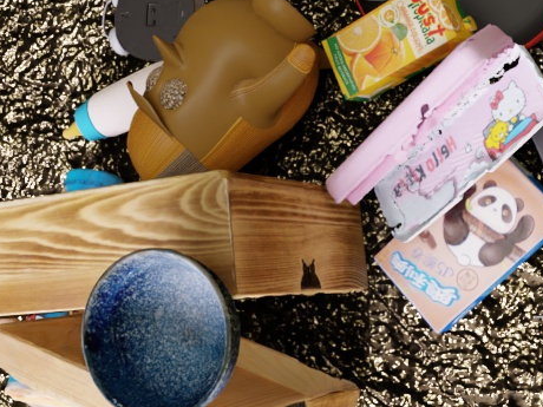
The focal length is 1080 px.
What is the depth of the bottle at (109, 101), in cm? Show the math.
Edges: (63, 136), (161, 62)
Actual size ≈ 12.7 cm
Size in pixels = √((161 − 63)² + (136 − 62)²) = 123 px
Depth = focal length × actual size ÷ size in pixels = 1080 × 12.7 ÷ 123 = 111.5 cm
